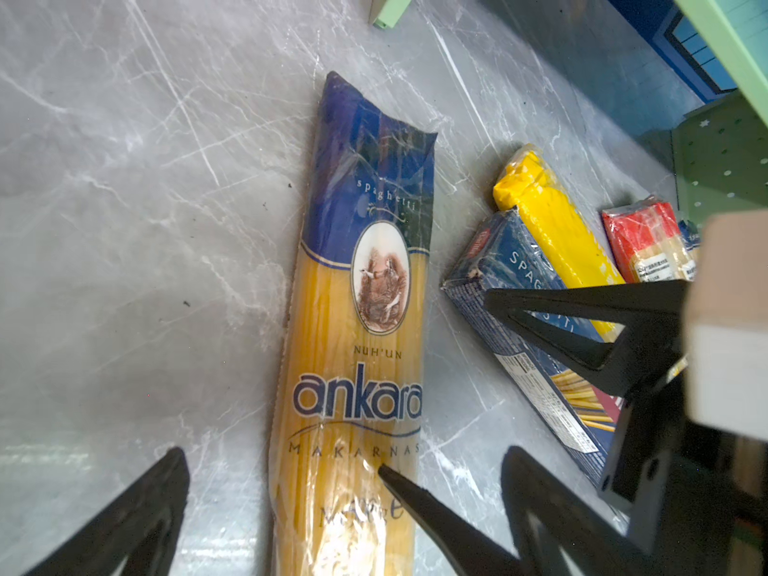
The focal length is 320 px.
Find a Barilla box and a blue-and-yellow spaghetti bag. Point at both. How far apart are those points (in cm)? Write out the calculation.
Barilla box: at (503, 260), depth ~ 20.7 cm
Blue-and-yellow spaghetti bag: at (350, 387), depth ~ 14.8 cm
Gap in the image plane ~ 11.5 cm
Depth gap = 20.7 - 14.8 = 5.9 cm
Total distance = sqrt(gap in the image plane**2 + depth gap**2) = sqrt(11.5**2 + 5.9**2) = 12.9 cm
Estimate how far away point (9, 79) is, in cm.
13.3
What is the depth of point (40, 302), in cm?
12.8
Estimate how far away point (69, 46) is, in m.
0.145
